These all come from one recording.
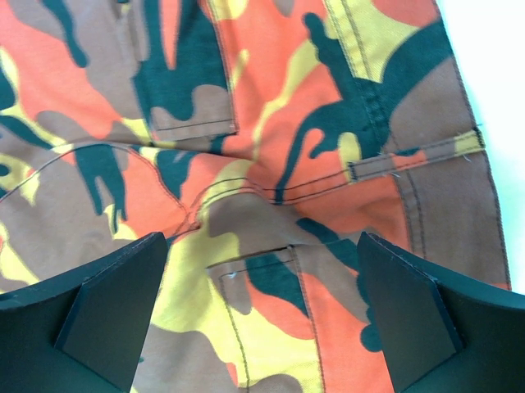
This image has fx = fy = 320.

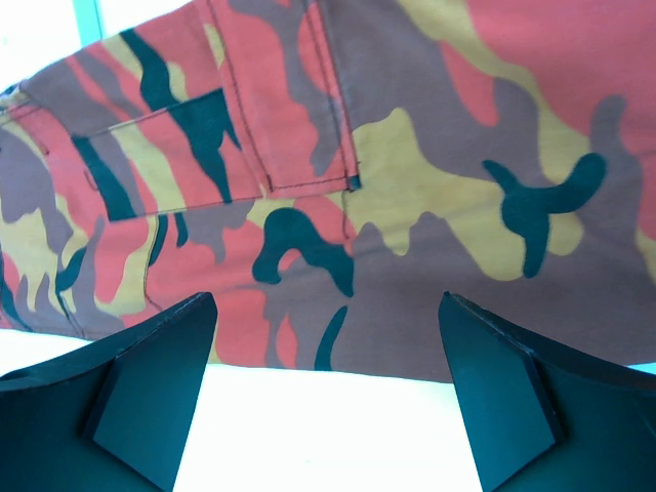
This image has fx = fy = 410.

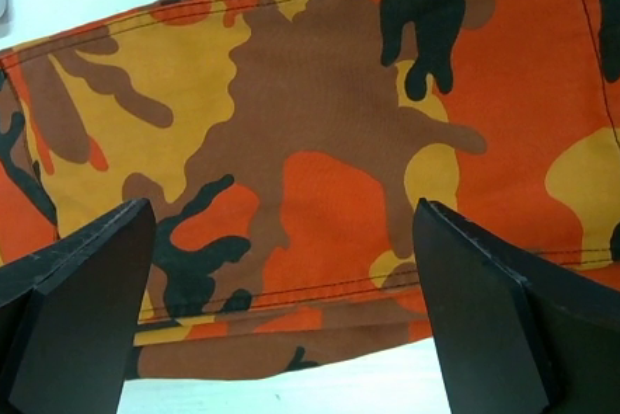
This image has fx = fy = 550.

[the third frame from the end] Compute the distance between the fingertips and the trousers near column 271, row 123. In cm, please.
7 centimeters.

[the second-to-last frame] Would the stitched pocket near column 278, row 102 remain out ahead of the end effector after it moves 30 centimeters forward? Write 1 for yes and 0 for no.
0

